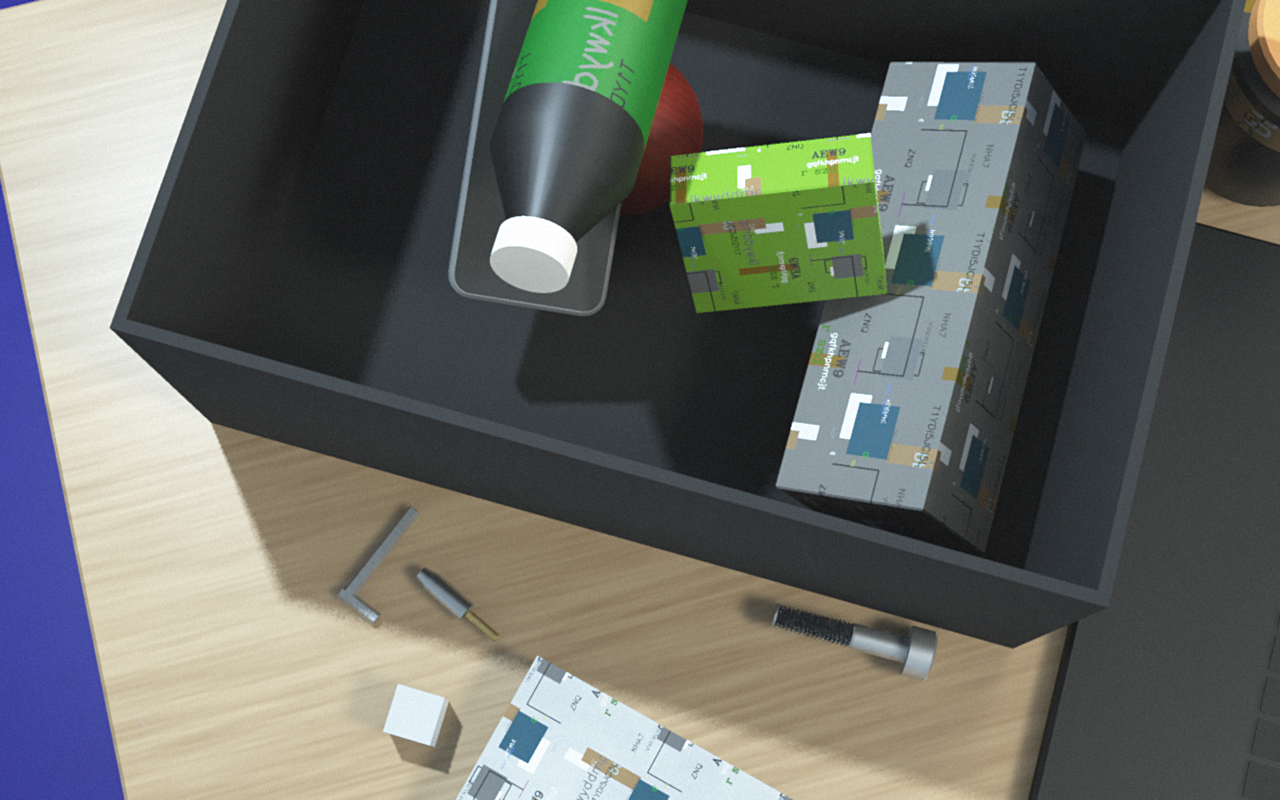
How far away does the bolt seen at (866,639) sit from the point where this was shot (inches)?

32.1

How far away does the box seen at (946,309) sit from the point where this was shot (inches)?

30.4

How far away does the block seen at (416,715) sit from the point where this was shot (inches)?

31.6

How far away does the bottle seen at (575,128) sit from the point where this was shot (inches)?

26.8

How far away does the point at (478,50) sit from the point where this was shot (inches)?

35.0

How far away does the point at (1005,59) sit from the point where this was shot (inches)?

33.4

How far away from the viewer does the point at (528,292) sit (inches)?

31.0

